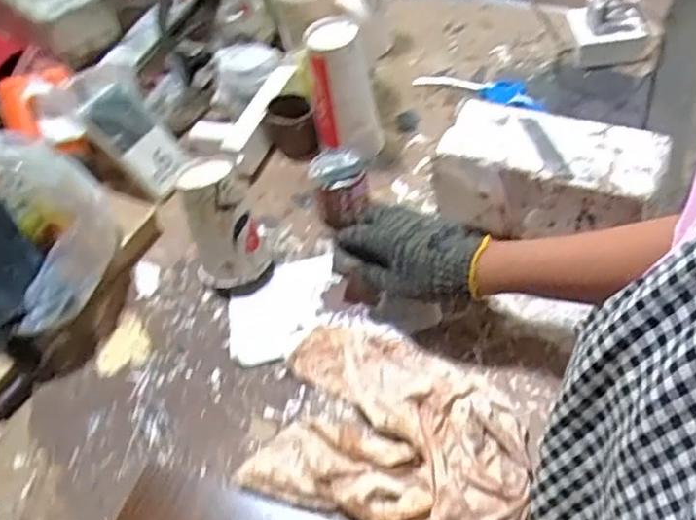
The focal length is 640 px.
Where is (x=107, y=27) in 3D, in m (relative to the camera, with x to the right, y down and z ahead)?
(-0.401, -0.388, 1.082)

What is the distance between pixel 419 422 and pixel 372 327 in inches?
5.67

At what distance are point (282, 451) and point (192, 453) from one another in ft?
0.306

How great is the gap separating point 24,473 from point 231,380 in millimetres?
219

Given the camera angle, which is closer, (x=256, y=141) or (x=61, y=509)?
(x=61, y=509)

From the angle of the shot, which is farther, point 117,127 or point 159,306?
point 117,127

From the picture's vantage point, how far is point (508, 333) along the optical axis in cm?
65.8

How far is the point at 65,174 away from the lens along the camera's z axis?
73.7 centimetres

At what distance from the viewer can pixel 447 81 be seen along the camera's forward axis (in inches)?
37.87

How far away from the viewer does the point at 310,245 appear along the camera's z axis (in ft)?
2.597

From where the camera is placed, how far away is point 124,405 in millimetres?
667

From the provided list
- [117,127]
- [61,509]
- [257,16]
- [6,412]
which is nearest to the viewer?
[61,509]

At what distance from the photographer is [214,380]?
680 millimetres

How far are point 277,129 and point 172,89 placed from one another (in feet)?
0.748

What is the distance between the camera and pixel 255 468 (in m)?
0.596

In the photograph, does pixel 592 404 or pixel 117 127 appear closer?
pixel 592 404

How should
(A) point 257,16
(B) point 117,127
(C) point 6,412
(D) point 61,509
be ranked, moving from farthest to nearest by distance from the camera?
(A) point 257,16 → (B) point 117,127 → (C) point 6,412 → (D) point 61,509

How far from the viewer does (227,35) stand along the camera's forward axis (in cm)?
101.1

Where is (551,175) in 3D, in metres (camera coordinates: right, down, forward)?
(0.205, -0.085, 0.640)

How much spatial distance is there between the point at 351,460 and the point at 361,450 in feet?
0.041

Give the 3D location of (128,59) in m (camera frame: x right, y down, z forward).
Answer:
(-0.327, -0.299, 0.966)

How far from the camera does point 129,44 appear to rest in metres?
1.019

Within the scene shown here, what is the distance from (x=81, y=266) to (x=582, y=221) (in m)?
0.541
